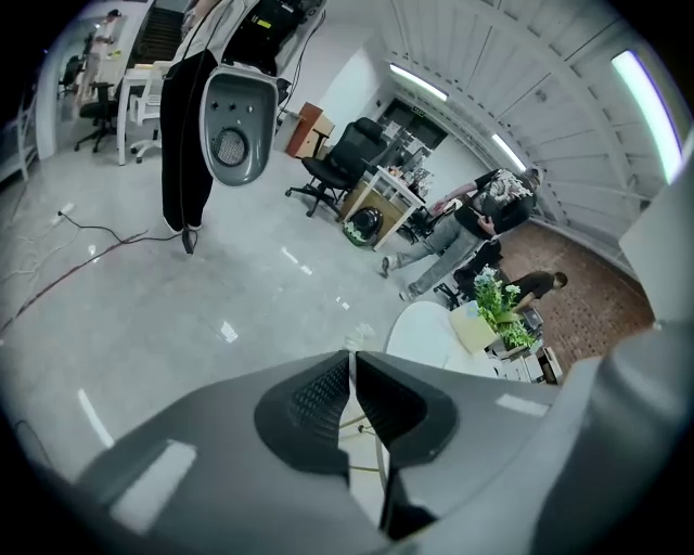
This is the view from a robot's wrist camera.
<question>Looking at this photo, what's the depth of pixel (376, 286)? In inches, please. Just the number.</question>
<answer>57.3</answer>
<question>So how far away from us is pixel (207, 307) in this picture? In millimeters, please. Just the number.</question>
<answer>606</answer>
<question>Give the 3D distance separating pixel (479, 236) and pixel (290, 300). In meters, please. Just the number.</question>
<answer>1.460</answer>
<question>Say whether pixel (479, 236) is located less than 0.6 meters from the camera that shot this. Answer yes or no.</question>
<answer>No.</answer>
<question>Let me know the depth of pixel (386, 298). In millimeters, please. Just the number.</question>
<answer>1429</answer>
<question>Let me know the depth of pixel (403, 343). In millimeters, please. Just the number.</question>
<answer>223</answer>
